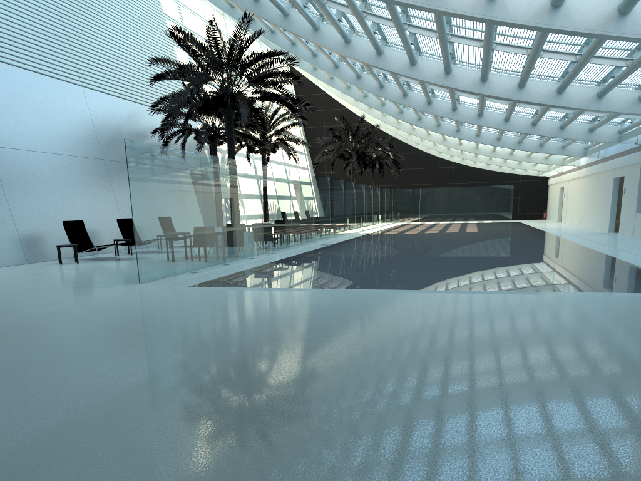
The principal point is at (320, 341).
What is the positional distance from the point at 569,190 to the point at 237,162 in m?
25.9

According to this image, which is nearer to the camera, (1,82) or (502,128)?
(1,82)

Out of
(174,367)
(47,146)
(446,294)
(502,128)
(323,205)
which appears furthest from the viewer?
(323,205)

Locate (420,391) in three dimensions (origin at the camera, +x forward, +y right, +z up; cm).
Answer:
(406, 74, -37)

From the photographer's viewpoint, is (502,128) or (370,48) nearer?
(370,48)

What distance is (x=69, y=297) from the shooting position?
9.04 metres

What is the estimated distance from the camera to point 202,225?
1292 centimetres

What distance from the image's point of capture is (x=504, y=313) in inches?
270

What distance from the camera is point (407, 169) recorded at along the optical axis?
146 ft

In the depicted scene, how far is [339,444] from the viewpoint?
3.20 metres

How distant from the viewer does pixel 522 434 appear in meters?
3.27

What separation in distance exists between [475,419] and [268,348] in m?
2.48

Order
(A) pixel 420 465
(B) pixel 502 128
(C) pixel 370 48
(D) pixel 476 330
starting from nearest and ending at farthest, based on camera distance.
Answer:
(A) pixel 420 465, (D) pixel 476 330, (C) pixel 370 48, (B) pixel 502 128

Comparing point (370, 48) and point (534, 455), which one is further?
point (370, 48)

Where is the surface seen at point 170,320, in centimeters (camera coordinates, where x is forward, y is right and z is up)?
(696, -191, 28)

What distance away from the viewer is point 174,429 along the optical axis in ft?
11.4

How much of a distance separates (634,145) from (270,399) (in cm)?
2137

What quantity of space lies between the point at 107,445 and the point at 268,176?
14.9 meters

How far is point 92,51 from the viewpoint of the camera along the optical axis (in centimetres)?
2011

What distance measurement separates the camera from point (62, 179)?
17423mm

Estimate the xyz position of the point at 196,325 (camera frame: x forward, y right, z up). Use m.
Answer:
(6.62, -1.51, 0.20)

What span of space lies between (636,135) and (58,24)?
63.4 ft

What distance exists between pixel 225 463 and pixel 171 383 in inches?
62.9
